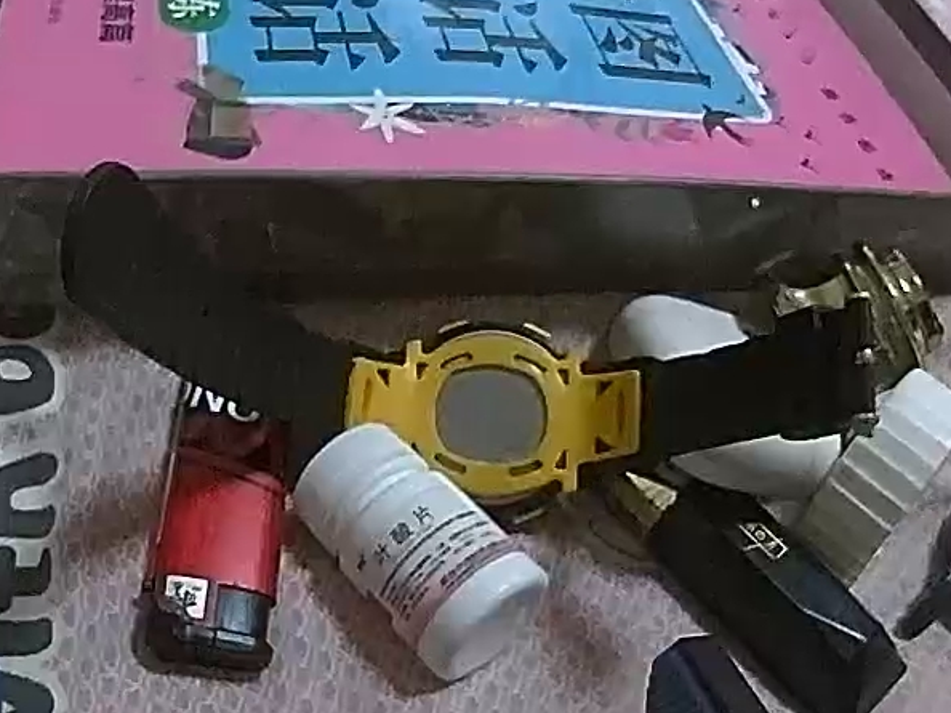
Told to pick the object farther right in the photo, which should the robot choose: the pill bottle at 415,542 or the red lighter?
the pill bottle
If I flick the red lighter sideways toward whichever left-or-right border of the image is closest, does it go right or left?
left
